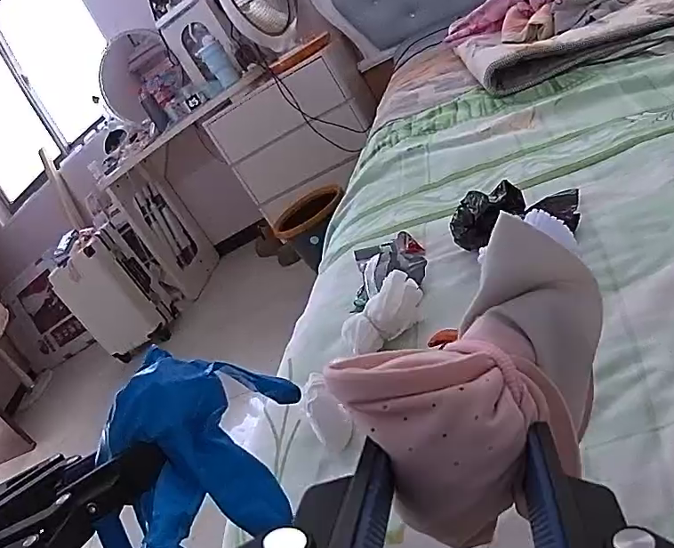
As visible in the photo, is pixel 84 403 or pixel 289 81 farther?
pixel 84 403

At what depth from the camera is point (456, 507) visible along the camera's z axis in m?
0.110

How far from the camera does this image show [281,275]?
7.567 ft

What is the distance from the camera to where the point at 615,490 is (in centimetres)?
25.1

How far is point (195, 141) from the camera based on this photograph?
2.640 m

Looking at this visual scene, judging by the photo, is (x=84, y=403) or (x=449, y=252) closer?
(x=449, y=252)

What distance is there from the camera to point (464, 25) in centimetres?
133.5

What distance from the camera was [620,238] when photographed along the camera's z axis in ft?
1.383

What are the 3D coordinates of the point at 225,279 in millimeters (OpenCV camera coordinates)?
(-556, 25, 2675)

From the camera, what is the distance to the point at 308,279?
6.951ft

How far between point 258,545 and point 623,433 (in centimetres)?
26.7

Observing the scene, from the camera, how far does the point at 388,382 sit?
115 millimetres

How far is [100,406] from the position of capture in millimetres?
2419

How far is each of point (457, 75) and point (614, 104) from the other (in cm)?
59.0

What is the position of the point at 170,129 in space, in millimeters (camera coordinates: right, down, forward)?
(-727, -605, 2201)

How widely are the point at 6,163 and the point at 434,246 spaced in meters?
3.441

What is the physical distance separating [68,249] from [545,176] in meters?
2.328

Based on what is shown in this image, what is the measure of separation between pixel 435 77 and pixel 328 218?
656 mm

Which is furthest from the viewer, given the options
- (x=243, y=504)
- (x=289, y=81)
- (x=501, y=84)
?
(x=289, y=81)

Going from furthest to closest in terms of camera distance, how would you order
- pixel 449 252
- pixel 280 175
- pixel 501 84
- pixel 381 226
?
pixel 280 175 > pixel 501 84 > pixel 381 226 > pixel 449 252

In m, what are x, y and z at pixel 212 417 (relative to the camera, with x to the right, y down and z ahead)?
(-0.055, 0.060, 0.224)

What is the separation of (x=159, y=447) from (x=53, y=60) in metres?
3.209

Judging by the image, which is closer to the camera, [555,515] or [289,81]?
[555,515]
